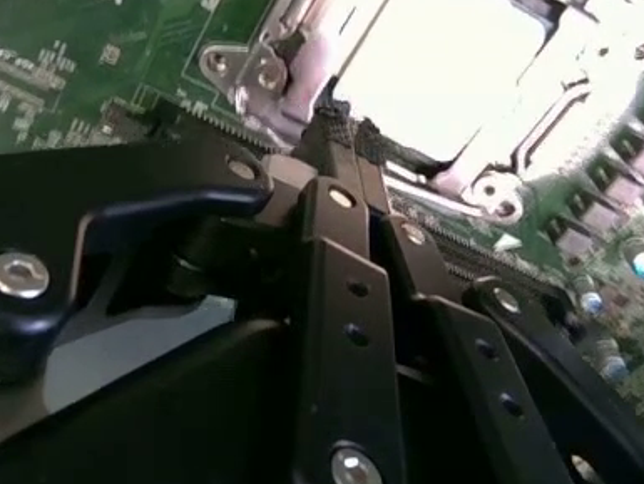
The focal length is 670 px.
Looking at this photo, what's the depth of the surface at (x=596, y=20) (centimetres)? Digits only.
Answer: 16.2
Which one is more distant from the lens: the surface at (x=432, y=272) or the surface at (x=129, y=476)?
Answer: surface at (x=432, y=272)
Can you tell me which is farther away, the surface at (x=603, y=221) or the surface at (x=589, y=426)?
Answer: surface at (x=603, y=221)
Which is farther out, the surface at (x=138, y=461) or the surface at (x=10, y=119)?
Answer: surface at (x=10, y=119)
